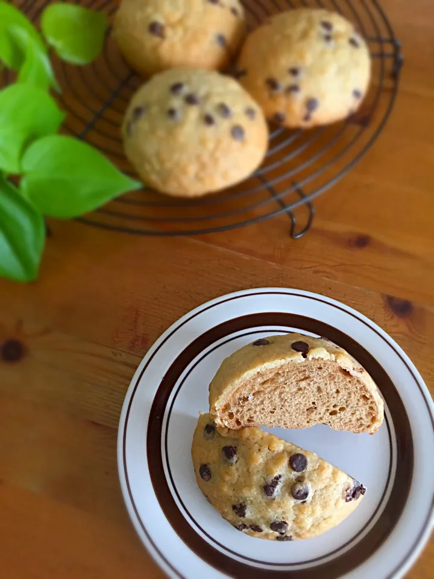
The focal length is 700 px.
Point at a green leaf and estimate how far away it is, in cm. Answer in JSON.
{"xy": [69, 177], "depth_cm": 37.6}
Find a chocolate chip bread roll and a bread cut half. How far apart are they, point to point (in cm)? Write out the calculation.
Chocolate chip bread roll: at (270, 483), depth ≈ 37.6 cm
Bread cut half: at (295, 386), depth ≈ 39.1 cm
Difference across the image ≈ 5.2 cm
Depth difference = 39.1 - 37.6 = 1.5 cm
Total distance = sqrt(difference across the image^2 + depth difference^2) = sqrt(5.2^2 + 1.5^2) = 5.4 cm
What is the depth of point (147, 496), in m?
0.386
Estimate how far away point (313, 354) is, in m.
0.375
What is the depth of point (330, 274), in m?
0.456
